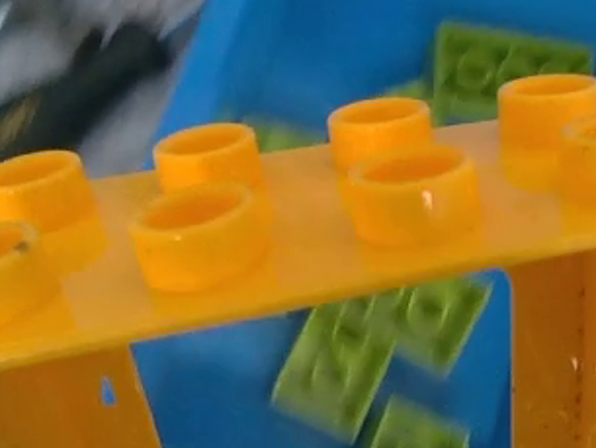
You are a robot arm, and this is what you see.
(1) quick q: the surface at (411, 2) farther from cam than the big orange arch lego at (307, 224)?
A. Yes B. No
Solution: A
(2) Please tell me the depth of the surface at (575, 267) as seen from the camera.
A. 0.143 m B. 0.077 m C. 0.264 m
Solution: B
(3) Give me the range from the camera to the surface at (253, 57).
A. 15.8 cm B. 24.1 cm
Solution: B
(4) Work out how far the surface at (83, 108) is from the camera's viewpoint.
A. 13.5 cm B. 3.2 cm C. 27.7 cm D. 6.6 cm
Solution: C
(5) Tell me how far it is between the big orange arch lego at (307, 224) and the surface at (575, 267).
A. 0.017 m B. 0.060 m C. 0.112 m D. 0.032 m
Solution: D
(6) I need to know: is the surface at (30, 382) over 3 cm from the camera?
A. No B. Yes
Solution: B
